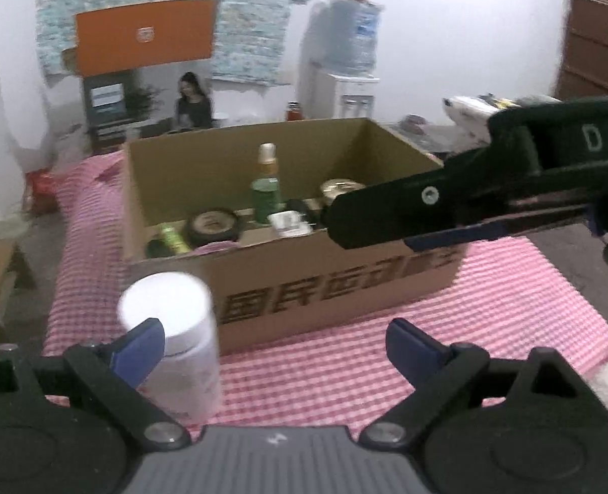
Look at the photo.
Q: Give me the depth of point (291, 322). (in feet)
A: 1.0 ft from the camera.
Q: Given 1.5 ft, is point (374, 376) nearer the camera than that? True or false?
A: True.
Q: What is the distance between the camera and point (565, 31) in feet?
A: Roughly 7.3 ft.
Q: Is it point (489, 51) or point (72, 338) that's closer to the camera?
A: Point (72, 338), I think.
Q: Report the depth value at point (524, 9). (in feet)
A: Somewhere near 6.6 ft.
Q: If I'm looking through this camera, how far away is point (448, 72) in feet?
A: Somewhere near 7.1 ft.
